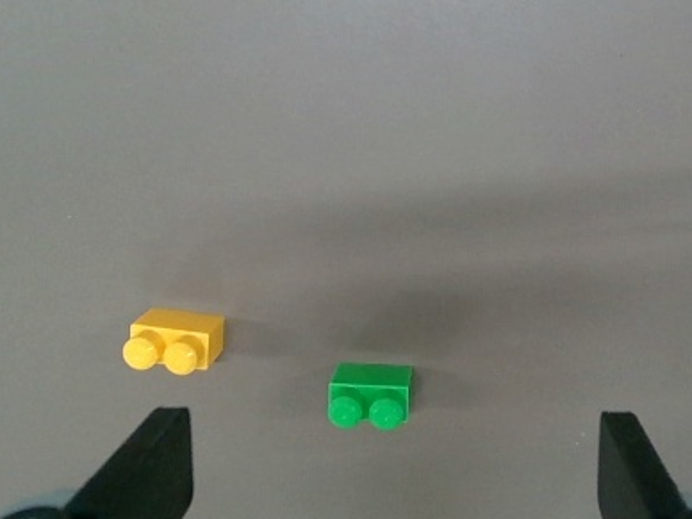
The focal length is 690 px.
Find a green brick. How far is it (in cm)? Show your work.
Pixel: (375, 398)
Opposite edges: (329, 395), (411, 398)
Apparent size = sqrt((411 - 329)^2 + (398 - 395)^2) = 82 px
Real size: about 6.4 cm
Distance from the camera = focal length * real size / apparent size = 690 * 6.4 / 82 = 53.9 cm
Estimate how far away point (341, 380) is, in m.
0.549
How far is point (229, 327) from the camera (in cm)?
57.4
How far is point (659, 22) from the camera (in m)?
0.525
